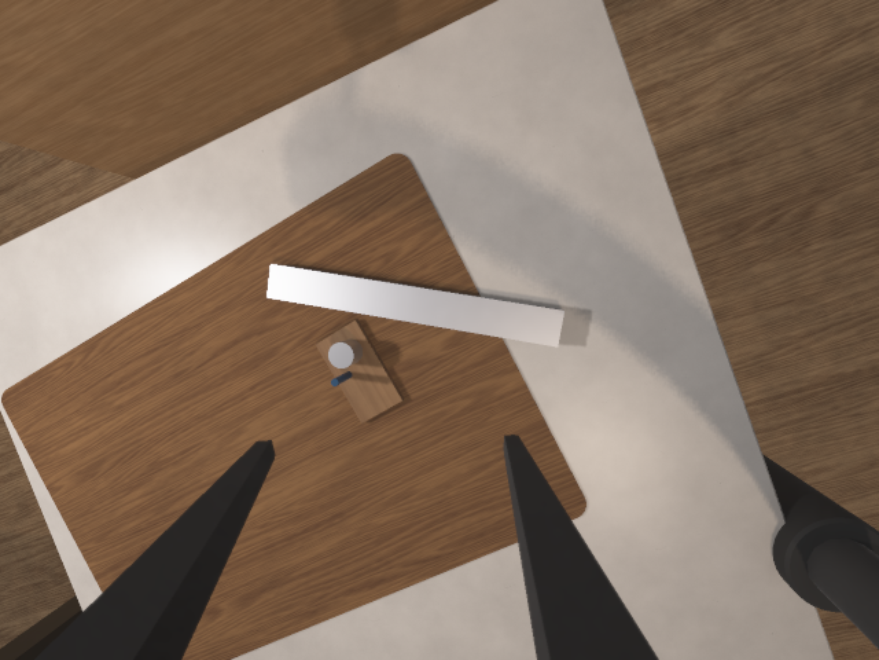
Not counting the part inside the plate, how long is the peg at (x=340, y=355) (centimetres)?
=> around 2.8 cm
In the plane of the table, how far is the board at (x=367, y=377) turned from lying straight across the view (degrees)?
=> around 59°
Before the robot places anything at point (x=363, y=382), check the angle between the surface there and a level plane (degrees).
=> around 0°
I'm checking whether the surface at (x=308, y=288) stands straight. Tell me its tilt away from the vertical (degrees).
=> around 90°
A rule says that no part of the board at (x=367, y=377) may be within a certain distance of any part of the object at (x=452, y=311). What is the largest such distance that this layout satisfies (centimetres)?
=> around 0.9 cm
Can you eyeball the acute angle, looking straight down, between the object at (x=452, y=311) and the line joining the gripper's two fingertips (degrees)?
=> around 11°
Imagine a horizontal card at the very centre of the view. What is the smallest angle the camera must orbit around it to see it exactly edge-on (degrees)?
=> around 80°
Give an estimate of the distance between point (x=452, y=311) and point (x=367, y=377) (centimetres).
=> around 11.5 cm
